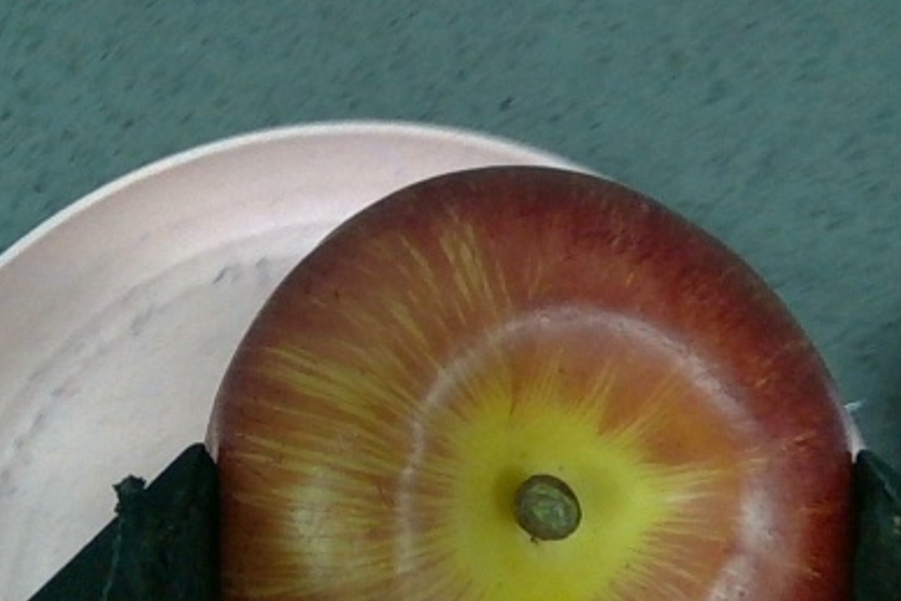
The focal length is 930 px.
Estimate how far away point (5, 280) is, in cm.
19.7
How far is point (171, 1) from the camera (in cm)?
26.1
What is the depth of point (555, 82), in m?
0.27
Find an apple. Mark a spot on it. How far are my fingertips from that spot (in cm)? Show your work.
Where the fingertips would meet: at (530, 485), depth ≈ 10.2 cm
Apple: at (534, 448), depth ≈ 9.1 cm
Ahead = object depth - fingertip depth = 9.1 - 10.2 = -1.1 cm
Right of the fingertips ≈ -0.1 cm
Down from the fingertips ≈ -0.6 cm
Distance = sqrt(ahead^2 + right^2 + down^2) = sqrt((-1.1)^2 + (-0.1)^2 + (-0.6)^2) = 1.3 cm
